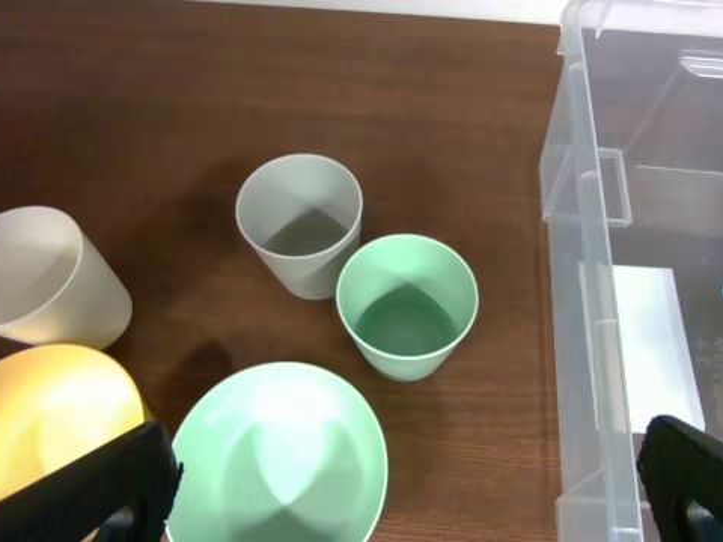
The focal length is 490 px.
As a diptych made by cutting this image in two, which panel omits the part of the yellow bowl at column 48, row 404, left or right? right
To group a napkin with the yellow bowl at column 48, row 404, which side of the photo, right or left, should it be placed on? left
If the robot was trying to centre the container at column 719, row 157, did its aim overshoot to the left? yes
